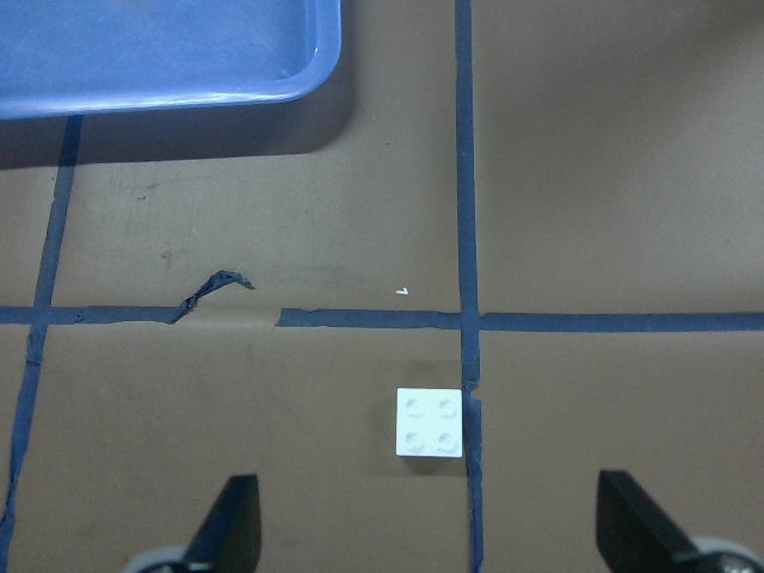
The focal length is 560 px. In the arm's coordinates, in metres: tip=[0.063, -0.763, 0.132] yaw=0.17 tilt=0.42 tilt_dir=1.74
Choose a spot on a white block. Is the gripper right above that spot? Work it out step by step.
White block: at (427, 426)
Where the gripper would land: (410, 476)
Gap right in the picture ≈ 0.008 m
Gap up in the picture ≈ 0.023 m
Picture right, in the arm's axes = (cos(yaw), sin(yaw)) = (cos(0.17), sin(0.17)) = (0.986, 0.169)
Picture up, in the arm's axes = (-sin(yaw), cos(yaw)) = (-0.169, 0.986)
Move = gap right × picture right + gap up × picture up = 0.008 × (0.986, 0.169) + 0.023 × (-0.169, 0.986) = (0.004, 0.024) m
New position = tip + move = (0.063, -0.763) + (0.004, 0.024) = (0.067, -0.739) m
Distance to move = √(0.004² + 0.024²) = 0.024 m
Lined up (within 0.02 m)? 0.024 ≥ 0.02, so no
